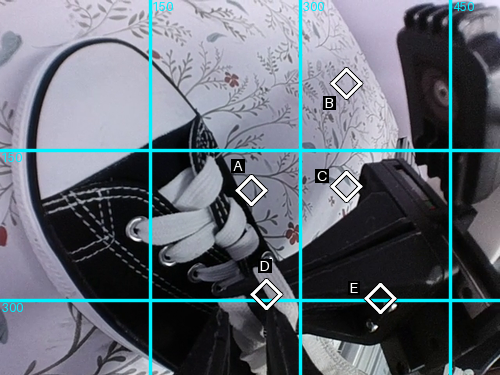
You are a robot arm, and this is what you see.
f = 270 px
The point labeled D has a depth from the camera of 89 mm.
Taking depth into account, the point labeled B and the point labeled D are 352 mm apart.
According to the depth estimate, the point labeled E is 81 mm from the camera.
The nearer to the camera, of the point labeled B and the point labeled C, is the point labeled C.
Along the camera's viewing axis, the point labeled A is 175 mm out.
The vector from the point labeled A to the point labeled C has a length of 140 mm.
